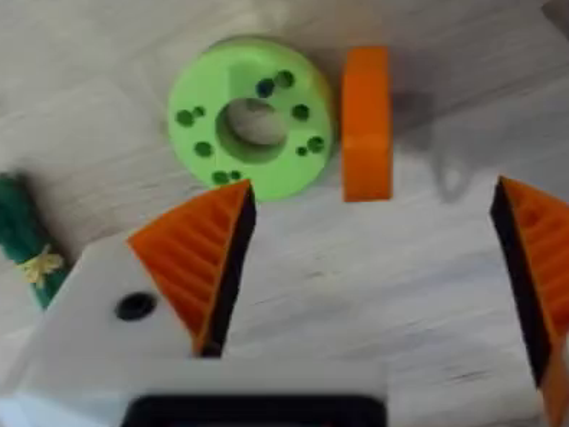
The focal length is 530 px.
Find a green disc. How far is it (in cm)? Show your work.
Location: (248, 69)
Edges: (172, 94), (331, 139)
Apparent size = √((331 − 172)² + (139 − 94)²) = 165 px
True size ≈ 8.4 cm
Distance = focal length × true size / apparent size = 530 × 8.4 / 165 = 27.0 cm
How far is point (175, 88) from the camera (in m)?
0.27
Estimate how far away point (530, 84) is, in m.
0.28
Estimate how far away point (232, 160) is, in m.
0.28
